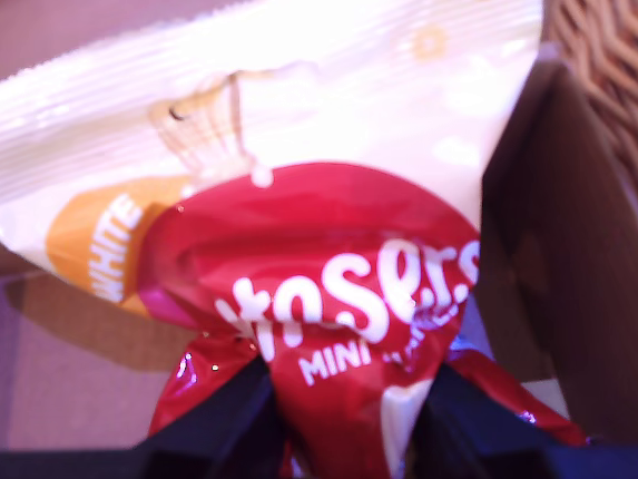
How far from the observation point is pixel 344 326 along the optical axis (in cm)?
9.2

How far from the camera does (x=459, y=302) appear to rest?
3.91 inches

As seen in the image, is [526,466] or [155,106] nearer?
[526,466]

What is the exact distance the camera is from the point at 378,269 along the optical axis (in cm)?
9.2

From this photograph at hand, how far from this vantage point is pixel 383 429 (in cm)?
9.7

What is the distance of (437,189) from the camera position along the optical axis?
92 millimetres

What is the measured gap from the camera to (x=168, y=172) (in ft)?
0.318

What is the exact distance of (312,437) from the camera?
0.101 meters

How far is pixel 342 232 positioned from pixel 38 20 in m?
0.195

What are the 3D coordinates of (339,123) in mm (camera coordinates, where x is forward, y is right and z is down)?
(93, 4, -22)

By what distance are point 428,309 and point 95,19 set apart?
19.6cm

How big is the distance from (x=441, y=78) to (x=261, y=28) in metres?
0.034

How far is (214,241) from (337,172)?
1.06 inches

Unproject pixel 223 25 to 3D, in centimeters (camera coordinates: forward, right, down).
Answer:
(9.4, -1.8, -4.0)

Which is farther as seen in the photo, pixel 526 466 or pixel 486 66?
pixel 486 66

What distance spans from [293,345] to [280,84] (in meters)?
0.049

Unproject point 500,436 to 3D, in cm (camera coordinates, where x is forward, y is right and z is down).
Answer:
(8.1, 2.9, 3.2)

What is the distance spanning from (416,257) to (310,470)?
52mm

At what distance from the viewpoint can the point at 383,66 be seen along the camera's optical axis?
0.093m

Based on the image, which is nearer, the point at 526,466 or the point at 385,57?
the point at 526,466

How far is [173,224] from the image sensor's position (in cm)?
9.6
